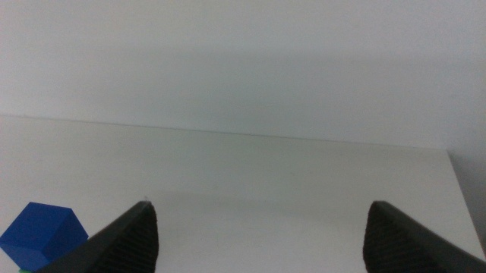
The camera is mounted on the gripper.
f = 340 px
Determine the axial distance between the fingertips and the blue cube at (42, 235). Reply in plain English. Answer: The gripper's remaining advance to be level with the blue cube at (42, 235) is 169 millimeters.
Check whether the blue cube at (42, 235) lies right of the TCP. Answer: no
